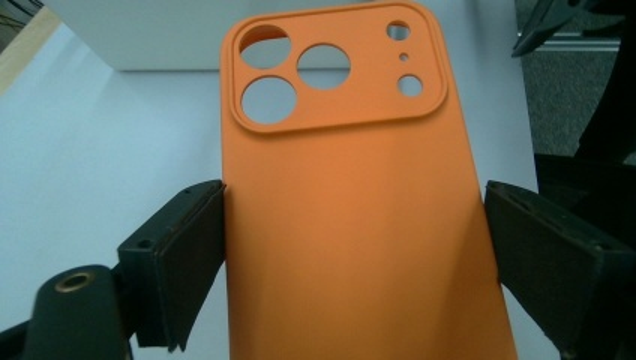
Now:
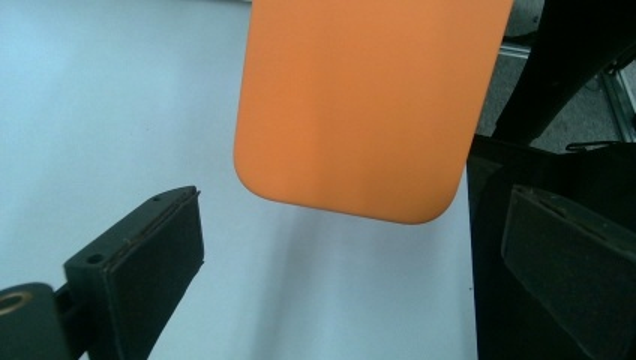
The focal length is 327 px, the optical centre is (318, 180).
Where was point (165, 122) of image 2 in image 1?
hidden
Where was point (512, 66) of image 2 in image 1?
[598, 62]
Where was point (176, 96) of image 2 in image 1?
hidden
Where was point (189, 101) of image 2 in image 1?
hidden
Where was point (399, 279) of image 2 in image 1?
hidden
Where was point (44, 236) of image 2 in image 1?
hidden
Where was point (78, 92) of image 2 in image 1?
[189, 164]
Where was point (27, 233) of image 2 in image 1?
hidden
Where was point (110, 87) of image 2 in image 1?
[212, 158]
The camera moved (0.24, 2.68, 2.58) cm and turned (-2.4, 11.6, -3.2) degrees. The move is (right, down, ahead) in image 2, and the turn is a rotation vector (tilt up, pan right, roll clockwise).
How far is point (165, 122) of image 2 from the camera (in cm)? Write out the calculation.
In image 1: hidden, so can't triangulate
Depth ≈ 20.2 cm
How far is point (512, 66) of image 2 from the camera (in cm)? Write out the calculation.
In image 1: (598, 62)
Lens distortion: small
Without the rotation = (598, 62) rotated by (2.4, -11.6, 3.2) degrees = (507, 76)
Disparity in y = 76 − 66 = 10 px
Pixels from centre = 76 − 180 = -104 px
Depth = (focal length × move down − pixels from centre × move ahead) ÷ disparity = (327 × 2.68 − (-104) × 2.58) ÷ 10 = (876.36 − (-268.32)) ÷ 10 = 1144.68 ÷ 10 = 114.5 cm
